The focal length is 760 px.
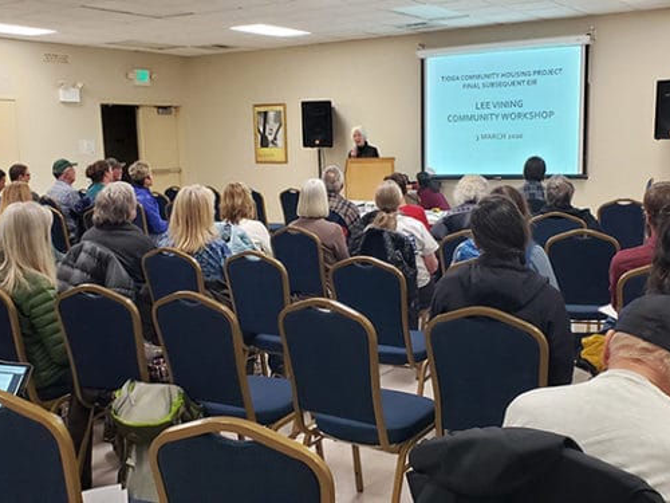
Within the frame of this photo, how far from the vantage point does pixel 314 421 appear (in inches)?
120

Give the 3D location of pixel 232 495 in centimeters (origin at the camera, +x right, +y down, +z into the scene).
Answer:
(-22, 53, 165)

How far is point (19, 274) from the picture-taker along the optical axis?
3234 mm

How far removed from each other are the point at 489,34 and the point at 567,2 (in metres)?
1.99

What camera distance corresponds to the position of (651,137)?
373 inches

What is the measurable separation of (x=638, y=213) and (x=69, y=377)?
15.9 feet

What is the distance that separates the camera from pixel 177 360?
306 centimetres

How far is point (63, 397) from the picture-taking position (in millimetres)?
3432

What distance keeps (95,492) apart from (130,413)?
0.58m

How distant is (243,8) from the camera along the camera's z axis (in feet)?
28.5

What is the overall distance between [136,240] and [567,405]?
331 cm

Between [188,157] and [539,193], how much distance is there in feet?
27.7

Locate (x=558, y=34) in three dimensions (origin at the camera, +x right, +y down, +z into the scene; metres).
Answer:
(2.91, -2.83, 9.89)

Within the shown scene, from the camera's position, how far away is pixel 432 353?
2.72 metres

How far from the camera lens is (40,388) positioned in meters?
3.38

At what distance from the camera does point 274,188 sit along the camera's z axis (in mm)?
13185

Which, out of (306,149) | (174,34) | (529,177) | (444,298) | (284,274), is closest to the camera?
(444,298)

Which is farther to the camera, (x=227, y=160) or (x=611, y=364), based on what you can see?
(x=227, y=160)

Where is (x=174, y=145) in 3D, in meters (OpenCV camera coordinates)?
(-2.90, -1.92, 13.92)

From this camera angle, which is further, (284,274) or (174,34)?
(174,34)

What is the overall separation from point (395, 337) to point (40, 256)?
169cm

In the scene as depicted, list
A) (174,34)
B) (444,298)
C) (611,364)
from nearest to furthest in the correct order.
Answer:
(611,364), (444,298), (174,34)

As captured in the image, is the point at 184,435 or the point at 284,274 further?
the point at 284,274
